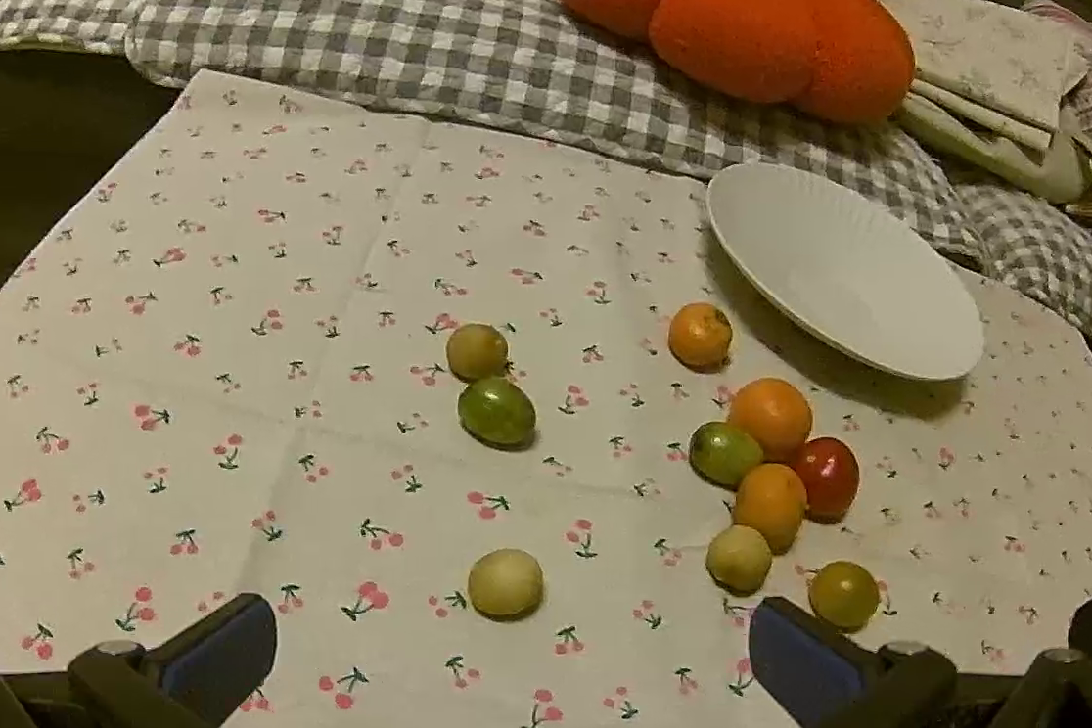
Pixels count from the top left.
Is the small orange at <699, 332> narrower than a width of 60 millimeters? Yep.
The small orange at <699, 332> stays where it is. Does the dull yellow-green fruit at <737, 557> need to move up or down in the image to get there? Up.
Is the larger orange at <769, 411> too broad to fit between fingers with a 60 millimeters opening? Nope.
Moving the larger orange at <769, 411> toward the white plate at <856, 278>: up or down, as seen in the picture? Up.
